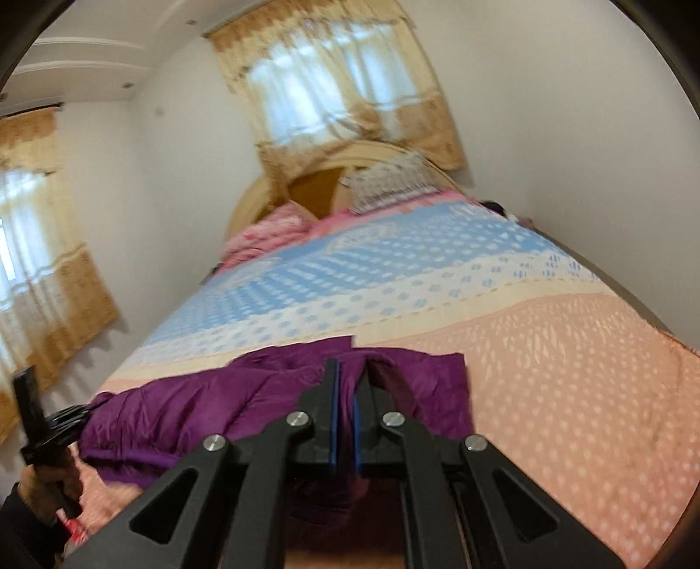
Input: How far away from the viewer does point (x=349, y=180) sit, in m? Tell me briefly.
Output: Depth: 1.64 metres.
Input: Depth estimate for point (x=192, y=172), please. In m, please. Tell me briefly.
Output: Estimated at 1.82 metres.
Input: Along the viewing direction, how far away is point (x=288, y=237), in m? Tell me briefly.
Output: Roughly 1.50 metres from the viewpoint.
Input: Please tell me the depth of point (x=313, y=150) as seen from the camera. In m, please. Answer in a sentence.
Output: I'd say 1.59 metres.
